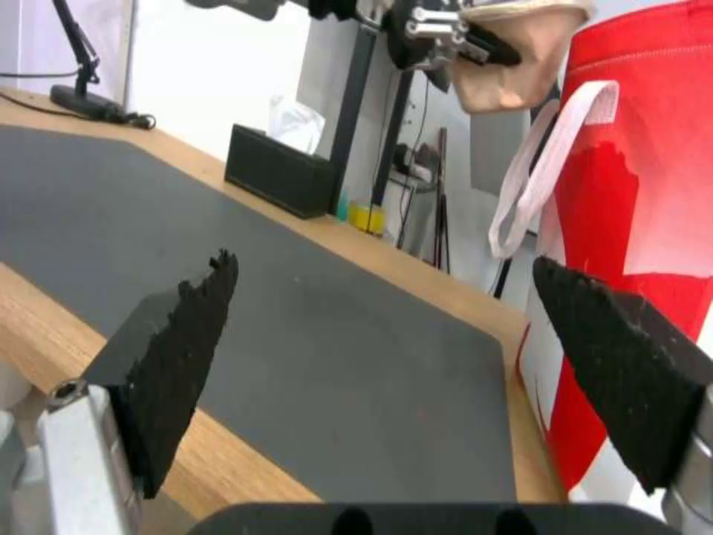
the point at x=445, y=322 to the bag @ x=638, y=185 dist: 31.6 cm
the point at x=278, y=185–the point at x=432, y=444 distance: 56.4 cm
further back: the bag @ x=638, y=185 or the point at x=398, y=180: The point at x=398, y=180
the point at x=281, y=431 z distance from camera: 26.5 cm
